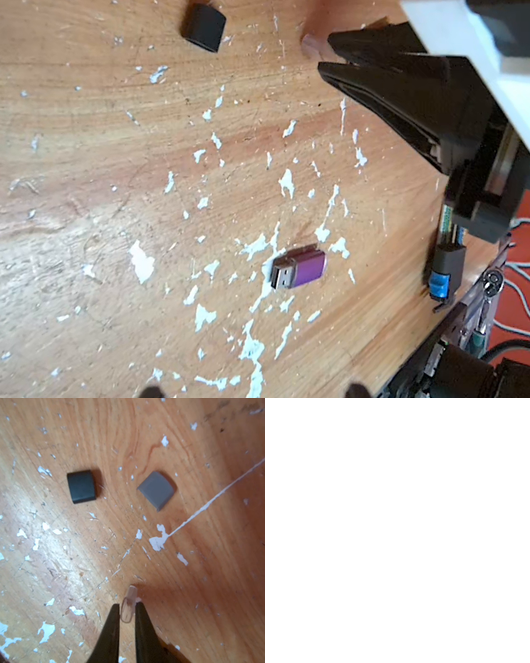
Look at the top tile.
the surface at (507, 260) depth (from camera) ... 824 mm
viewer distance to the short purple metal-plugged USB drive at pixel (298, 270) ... 291 mm
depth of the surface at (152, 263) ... 208 mm
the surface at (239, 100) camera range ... 219 mm
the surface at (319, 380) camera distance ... 376 mm
